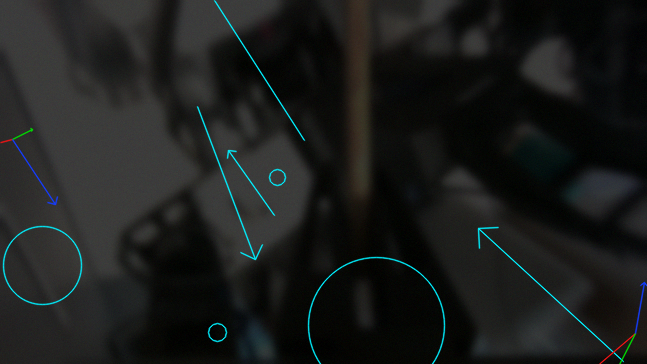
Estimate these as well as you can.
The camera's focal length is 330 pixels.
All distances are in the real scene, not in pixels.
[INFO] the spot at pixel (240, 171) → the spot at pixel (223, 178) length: 1 inch
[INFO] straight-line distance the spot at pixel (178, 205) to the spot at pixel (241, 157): 5 inches
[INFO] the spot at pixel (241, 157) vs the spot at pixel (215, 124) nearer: The spot at pixel (241, 157)
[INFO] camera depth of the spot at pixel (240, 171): 19 inches
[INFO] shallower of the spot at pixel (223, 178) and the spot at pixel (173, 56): The spot at pixel (223, 178)
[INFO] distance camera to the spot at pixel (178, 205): 19 inches
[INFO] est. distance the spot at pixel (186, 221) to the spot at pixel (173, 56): 16 inches
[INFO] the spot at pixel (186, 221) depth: 18 inches
